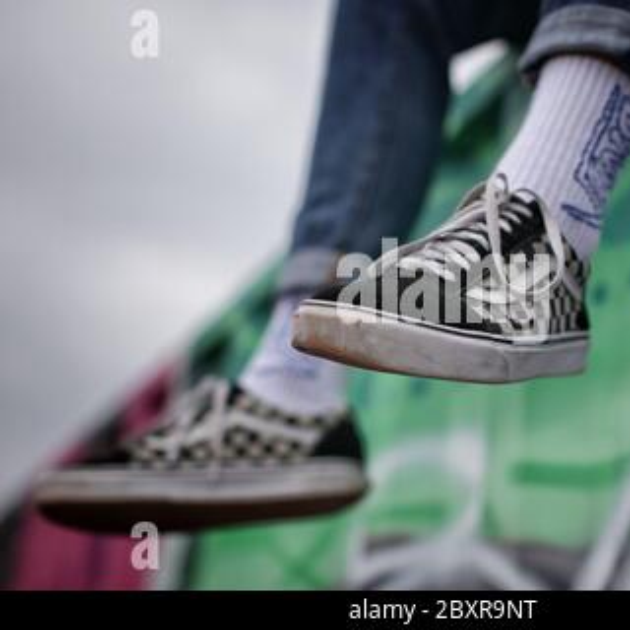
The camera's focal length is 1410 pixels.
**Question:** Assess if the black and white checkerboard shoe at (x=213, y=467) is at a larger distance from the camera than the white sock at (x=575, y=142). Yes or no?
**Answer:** yes

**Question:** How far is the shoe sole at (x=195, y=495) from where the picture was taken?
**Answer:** approx. 1139 millimetres

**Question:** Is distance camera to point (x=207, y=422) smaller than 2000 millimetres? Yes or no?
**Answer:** yes

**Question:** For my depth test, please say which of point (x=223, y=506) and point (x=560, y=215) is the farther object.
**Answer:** point (x=223, y=506)

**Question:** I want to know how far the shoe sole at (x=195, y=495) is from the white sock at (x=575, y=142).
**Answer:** approx. 433 millimetres

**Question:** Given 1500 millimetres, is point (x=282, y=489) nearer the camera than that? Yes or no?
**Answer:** yes

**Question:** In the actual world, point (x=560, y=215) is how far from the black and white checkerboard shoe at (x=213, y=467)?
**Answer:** approx. 382 millimetres

